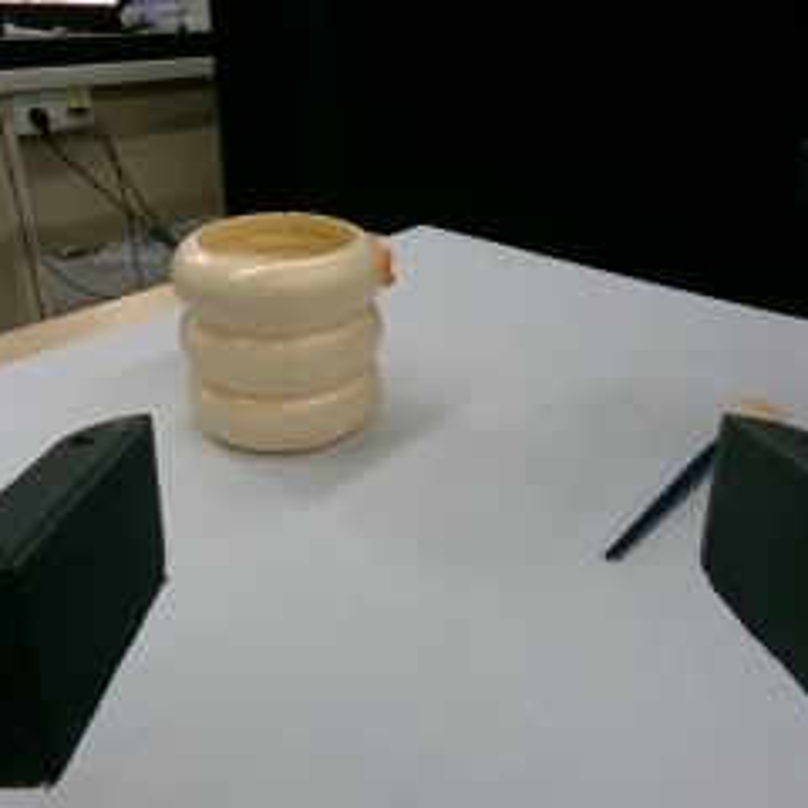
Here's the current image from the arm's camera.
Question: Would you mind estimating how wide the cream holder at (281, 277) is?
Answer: Approximately 98 millimetres.

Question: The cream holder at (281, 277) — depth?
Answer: Approximately 321 millimetres.

